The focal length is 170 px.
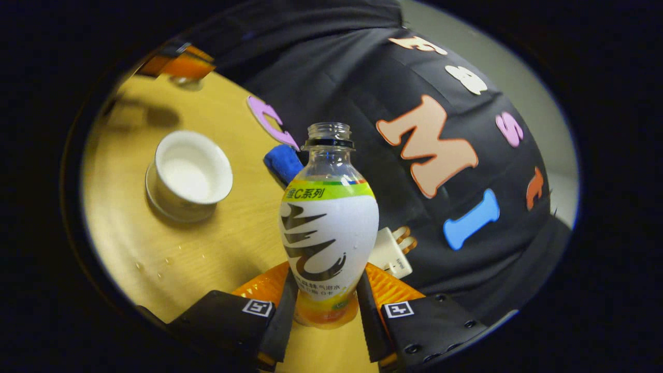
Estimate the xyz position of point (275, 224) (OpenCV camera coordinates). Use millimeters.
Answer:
(-103, 69, 285)

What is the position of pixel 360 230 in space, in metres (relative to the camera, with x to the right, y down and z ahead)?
(0.015, 0.024, 0.086)

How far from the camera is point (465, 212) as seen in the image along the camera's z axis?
2.261ft

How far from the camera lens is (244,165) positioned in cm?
31.5

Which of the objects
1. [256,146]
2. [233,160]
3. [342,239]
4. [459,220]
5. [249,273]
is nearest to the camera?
[342,239]

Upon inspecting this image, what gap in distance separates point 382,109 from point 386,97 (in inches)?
3.53

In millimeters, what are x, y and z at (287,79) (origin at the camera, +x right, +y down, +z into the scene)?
(-273, -768, 774)

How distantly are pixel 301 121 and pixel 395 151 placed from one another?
534 mm

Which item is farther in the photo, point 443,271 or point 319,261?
point 443,271

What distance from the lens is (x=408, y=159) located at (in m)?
0.735

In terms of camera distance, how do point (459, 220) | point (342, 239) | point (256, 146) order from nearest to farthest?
point (342, 239) → point (256, 146) → point (459, 220)

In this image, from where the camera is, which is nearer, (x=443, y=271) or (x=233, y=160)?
(x=233, y=160)

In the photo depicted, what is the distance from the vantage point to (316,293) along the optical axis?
0.095 m

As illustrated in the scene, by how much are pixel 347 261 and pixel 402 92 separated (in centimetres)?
96.8

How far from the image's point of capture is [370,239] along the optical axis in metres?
0.093

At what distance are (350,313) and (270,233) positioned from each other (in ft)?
0.634

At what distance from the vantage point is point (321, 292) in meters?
0.094

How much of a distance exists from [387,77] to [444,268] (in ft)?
4.287

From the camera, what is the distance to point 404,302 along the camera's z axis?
63 mm

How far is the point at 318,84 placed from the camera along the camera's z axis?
773mm

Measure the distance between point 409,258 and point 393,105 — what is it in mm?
924

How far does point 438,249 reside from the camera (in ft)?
2.388

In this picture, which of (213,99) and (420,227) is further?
(420,227)
